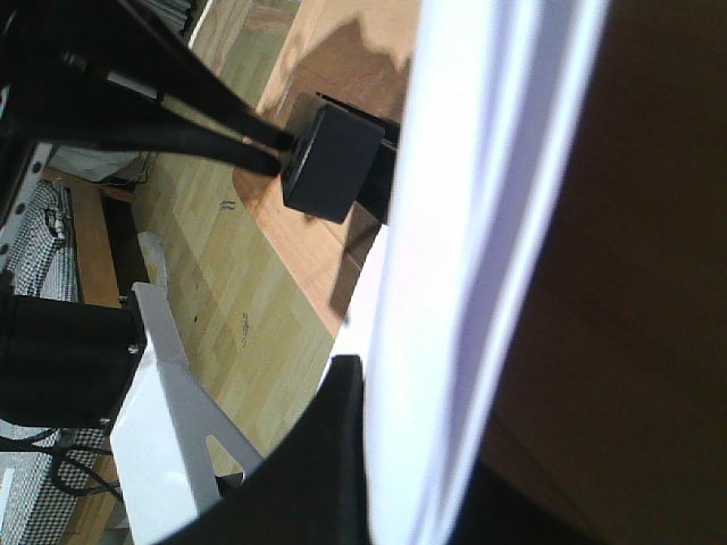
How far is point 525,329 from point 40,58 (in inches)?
6.72

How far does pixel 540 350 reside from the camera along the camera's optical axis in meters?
0.19

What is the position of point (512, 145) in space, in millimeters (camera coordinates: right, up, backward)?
(19, 13, -71)

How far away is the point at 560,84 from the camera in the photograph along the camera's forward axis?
92 mm

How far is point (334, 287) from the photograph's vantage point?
29.2 cm

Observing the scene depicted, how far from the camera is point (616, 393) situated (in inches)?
6.40

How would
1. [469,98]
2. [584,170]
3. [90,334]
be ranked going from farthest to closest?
[90,334] → [584,170] → [469,98]

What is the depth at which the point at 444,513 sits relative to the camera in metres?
0.07

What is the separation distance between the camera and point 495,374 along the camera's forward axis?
0.646ft

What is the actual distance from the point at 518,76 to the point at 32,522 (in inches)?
85.85

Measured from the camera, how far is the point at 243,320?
6.005 feet

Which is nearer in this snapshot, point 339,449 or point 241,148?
point 339,449

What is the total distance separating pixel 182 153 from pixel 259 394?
5.096 feet

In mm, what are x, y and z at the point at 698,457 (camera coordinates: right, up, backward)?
(84, -51, -142)

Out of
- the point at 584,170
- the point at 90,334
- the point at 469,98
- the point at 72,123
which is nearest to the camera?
the point at 469,98

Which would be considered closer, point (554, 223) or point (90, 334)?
point (554, 223)

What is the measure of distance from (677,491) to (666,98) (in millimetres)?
112

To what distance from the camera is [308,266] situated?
31.9 cm

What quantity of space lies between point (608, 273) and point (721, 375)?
4.2 centimetres

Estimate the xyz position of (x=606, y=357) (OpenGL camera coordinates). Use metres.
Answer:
(0.072, -0.031, -0.168)

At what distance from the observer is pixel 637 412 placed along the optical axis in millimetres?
157

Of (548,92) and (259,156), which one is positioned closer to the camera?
(548,92)

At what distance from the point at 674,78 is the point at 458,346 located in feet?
0.48
